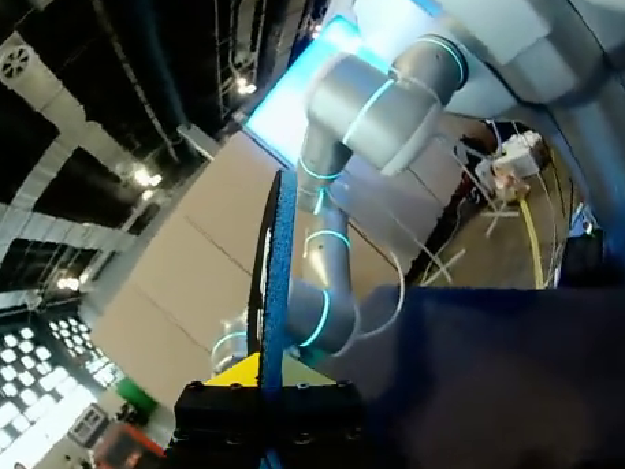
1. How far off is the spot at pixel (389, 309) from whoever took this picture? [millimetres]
Estimated at 887 mm.
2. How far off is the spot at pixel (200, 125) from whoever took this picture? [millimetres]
Estimated at 7695 mm.
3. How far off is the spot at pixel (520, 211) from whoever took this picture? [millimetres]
Estimated at 1703 mm.
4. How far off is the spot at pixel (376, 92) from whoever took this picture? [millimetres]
Estimated at 335 mm.
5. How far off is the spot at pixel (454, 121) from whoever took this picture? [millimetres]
Estimated at 2487 mm.
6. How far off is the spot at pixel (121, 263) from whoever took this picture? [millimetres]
Estimated at 7373 mm.
